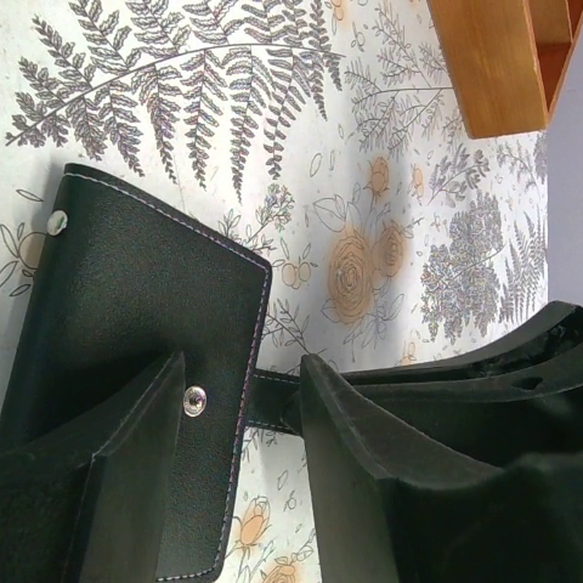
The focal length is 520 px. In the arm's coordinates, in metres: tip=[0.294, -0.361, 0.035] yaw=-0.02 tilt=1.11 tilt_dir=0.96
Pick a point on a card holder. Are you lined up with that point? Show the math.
Card holder: at (132, 292)
Spot straight below the gripper: (204, 357)
Error right in the picture ≈ -0.024 m
Error up in the picture ≈ 0.021 m
Picture right, in the arm's axes = (cos(yaw), sin(yaw)) = (cos(-0.02), sin(-0.02)) = (1.000, -0.020)
Picture up, in the arm's axes = (-sin(yaw), cos(yaw)) = (0.020, 1.000)
Move = error right · picture right + error up · picture up = -0.024 · (1.000, -0.020) + 0.021 · (0.020, 1.000) = (-0.024, 0.021) m
Goal = tip + move = (0.294, -0.361) + (-0.024, 0.021) = (0.270, -0.340) m
Length of the move = √((-0.024)² + 0.021²) = 0.032 m
Lined up (within 0.02 m)? 0.032 ≥ 0.02, so no
